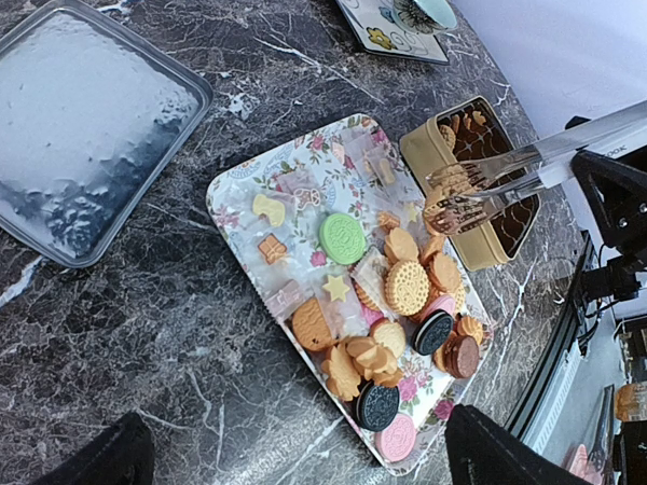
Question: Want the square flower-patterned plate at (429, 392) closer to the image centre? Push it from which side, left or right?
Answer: Right.

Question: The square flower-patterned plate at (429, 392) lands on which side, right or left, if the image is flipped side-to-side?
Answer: Left.

